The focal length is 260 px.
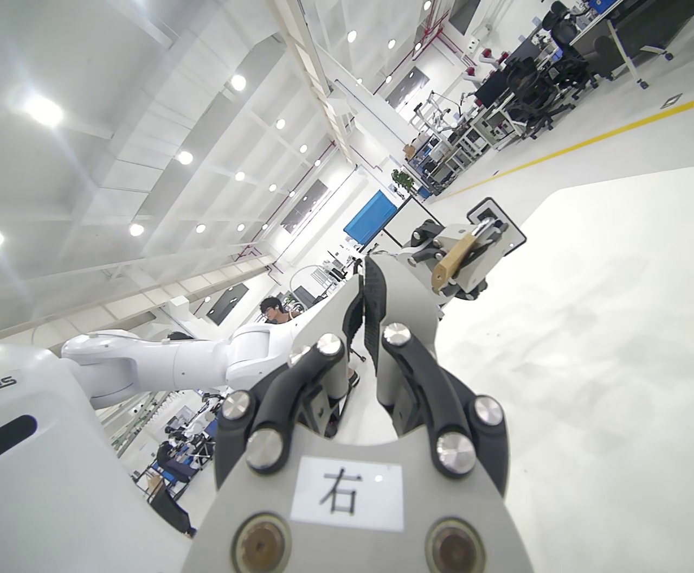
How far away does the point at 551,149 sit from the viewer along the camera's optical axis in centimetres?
302.0

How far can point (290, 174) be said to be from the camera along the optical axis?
6215 millimetres

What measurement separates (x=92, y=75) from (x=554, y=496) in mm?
3762

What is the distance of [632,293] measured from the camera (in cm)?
27.0

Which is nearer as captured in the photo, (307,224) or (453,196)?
(453,196)

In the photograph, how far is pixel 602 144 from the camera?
2.069 metres

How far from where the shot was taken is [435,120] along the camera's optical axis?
20.118ft

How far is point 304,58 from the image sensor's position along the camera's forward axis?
372.5 cm

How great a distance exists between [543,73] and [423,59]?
11.526 ft

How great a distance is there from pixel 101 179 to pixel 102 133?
0.654 m

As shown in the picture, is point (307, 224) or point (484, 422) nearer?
point (484, 422)

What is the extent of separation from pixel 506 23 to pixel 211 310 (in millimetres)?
8840

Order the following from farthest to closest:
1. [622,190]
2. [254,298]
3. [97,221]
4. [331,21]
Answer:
1. [254,298]
2. [331,21]
3. [97,221]
4. [622,190]

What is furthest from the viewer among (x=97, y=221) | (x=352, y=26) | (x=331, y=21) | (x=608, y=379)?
(x=352, y=26)

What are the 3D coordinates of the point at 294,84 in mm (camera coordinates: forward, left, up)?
(4349, 1020, 3269)

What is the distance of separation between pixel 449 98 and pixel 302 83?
368.0cm

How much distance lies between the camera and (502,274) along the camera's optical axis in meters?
0.525

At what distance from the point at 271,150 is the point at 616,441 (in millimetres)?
5865

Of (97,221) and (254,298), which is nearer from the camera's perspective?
(97,221)

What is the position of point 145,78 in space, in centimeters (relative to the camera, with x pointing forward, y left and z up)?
(243.3, 217.3, 201.8)

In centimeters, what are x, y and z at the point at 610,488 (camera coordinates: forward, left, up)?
(17.5, -19.8, -16.7)

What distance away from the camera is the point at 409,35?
5427mm

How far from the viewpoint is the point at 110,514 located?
25.3 centimetres
